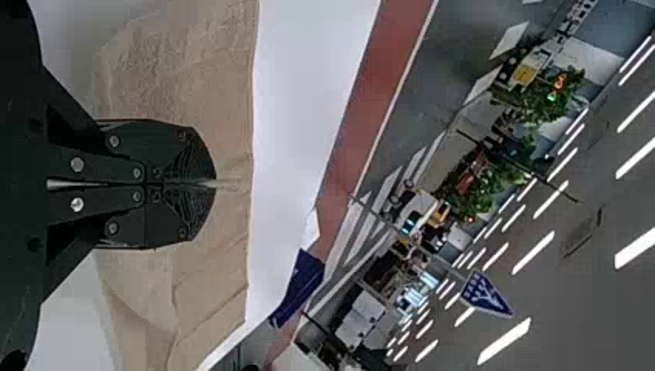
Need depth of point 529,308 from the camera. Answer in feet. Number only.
16.4
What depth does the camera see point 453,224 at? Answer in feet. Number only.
36.4
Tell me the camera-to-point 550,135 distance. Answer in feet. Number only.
34.7
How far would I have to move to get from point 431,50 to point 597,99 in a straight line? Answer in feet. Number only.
33.0
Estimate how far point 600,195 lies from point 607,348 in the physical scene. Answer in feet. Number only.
11.0
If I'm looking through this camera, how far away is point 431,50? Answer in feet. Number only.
10.7
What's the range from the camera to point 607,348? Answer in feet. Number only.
9.7
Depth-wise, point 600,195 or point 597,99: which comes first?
point 600,195
